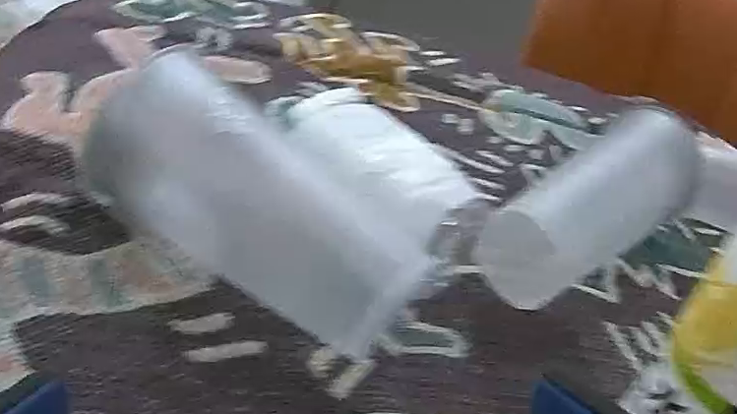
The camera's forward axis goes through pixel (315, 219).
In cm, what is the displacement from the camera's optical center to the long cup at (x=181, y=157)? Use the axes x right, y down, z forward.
(-5.0, -2.0, 30.3)
